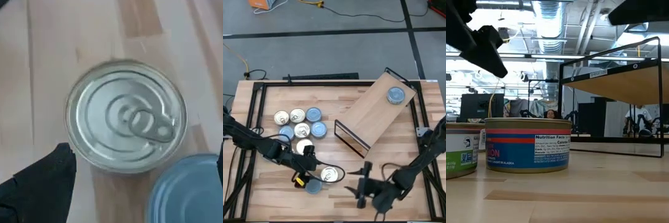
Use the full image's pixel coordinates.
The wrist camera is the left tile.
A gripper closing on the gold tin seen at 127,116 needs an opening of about 8.4 cm.
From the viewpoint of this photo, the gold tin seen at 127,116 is 18.4 cm away.
